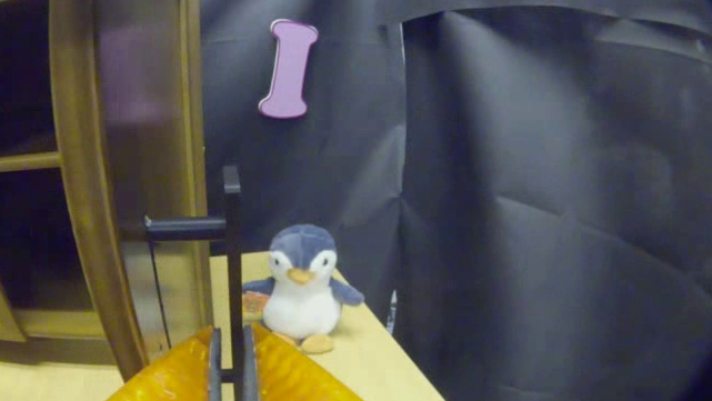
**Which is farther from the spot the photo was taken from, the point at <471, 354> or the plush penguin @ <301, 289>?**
The point at <471, 354>

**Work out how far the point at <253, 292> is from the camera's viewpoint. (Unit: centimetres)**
~57.5 cm

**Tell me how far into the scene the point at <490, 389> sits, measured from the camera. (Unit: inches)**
~26.6 in

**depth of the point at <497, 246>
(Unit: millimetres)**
~712 mm

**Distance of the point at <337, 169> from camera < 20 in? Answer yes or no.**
No

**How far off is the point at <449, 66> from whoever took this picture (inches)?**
~30.2 in

